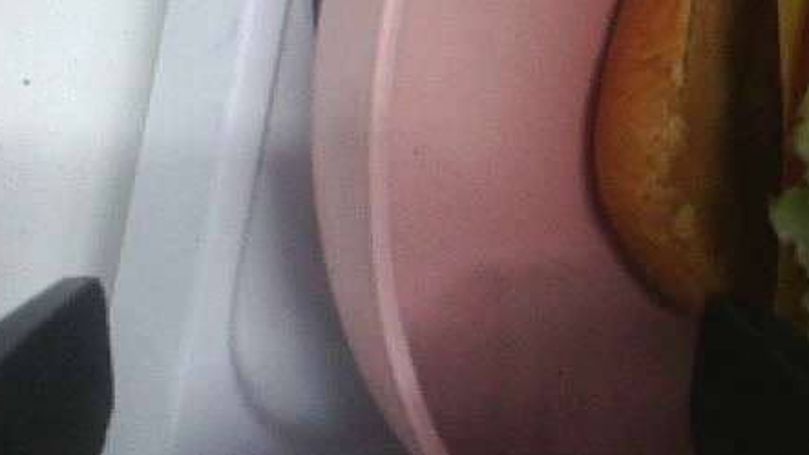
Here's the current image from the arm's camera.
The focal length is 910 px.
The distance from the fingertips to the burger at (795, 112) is 3.8 inches.
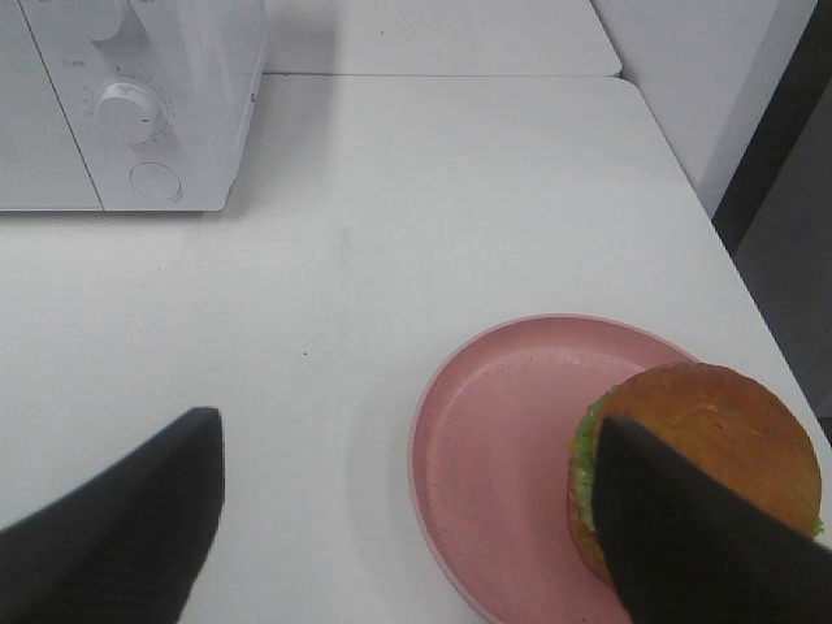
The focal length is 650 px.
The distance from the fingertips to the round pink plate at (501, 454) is 10.9 inches.
